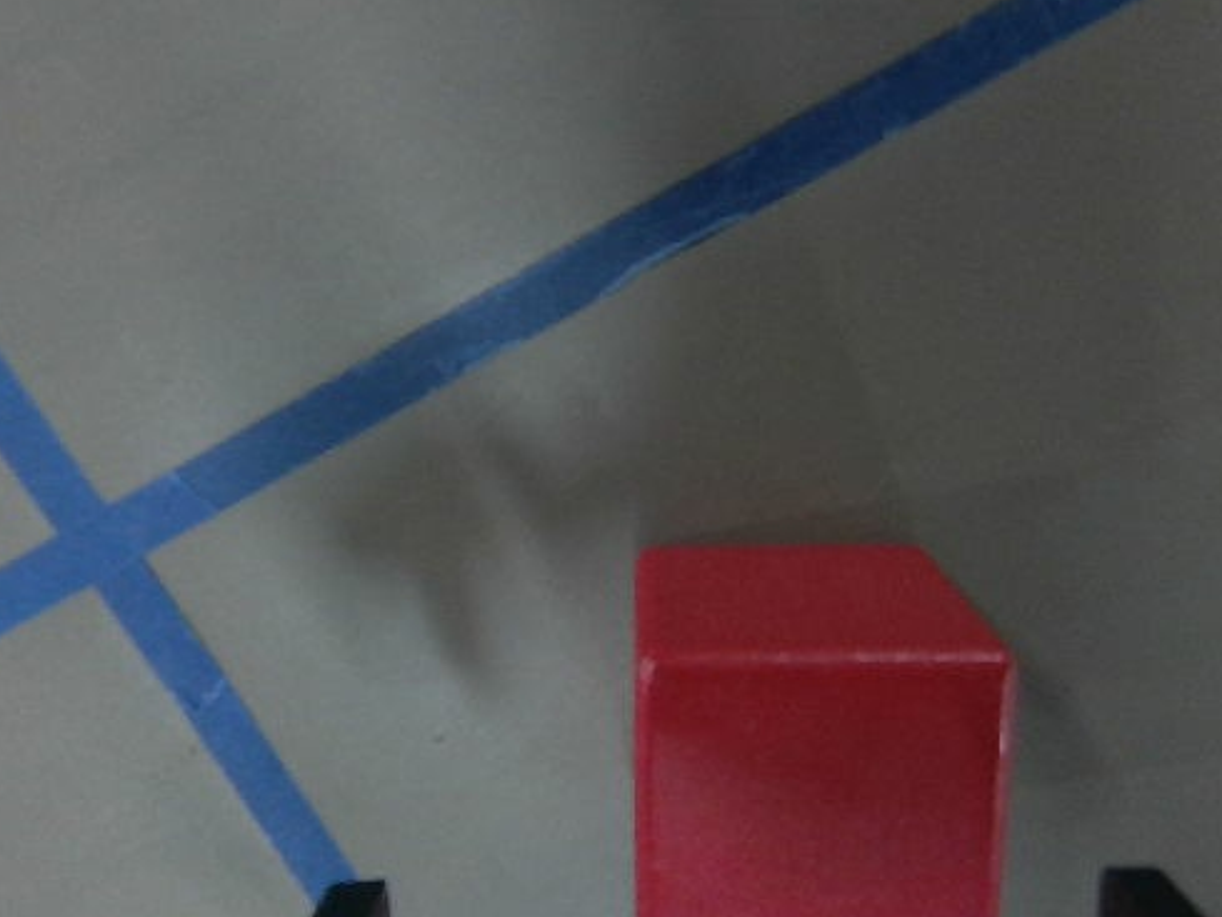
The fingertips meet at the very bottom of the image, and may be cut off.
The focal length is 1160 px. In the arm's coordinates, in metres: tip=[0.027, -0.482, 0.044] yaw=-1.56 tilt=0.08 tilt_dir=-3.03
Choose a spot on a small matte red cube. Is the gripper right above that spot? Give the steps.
Small matte red cube: pixel (820, 685)
Spot straight below the gripper: (736, 899)
Offset right in the image ≈ 0.010 m
Offset up in the image ≈ 0.033 m
Image right, in the arm's axes = (cos(yaw), sin(yaw)) = (cos(-1.56), sin(-1.56)) = (0.011, -1.000)
Image up, in the arm's axes = (-sin(yaw), cos(yaw)) = (1.000, 0.011)
Move = offset right × image right + offset up × image up = 0.010 × (0.011, -1.000) + 0.033 × (1.000, 0.011) = (0.033, -0.010) m
Target = tip + move = (0.027, -0.482) + (0.033, -0.010) = (0.060, -0.492) m
Distance to move = √(0.033² + (-0.010)²) = 0.034 m
Lined up (within 0.02 m)? 0.034 ≥ 0.02, so no
